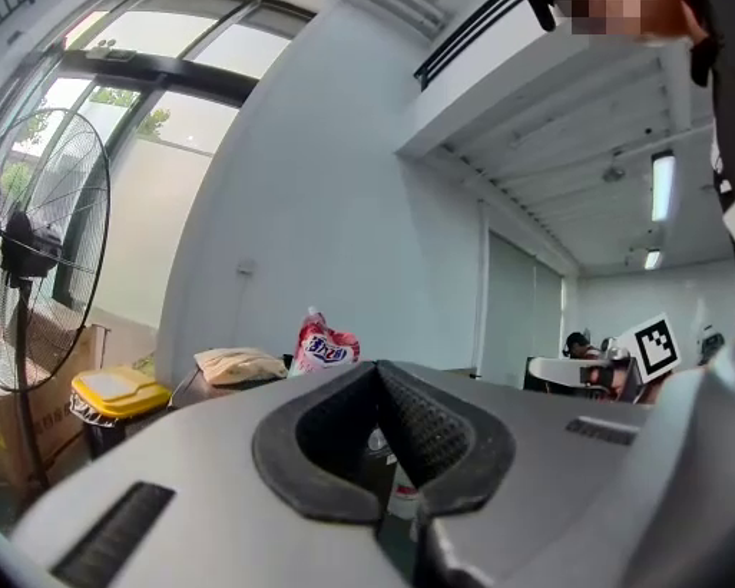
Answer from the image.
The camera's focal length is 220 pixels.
Find the detergent bag. Give the pixel, then the depth in feet.

327,346, 2.1 ft

Please compute the straight-line distance between the spot at pixel 479,233 and the spot at pixel 527,208. (Unit: feet) Digits only.

3.5

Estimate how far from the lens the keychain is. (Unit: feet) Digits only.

no keychain visible

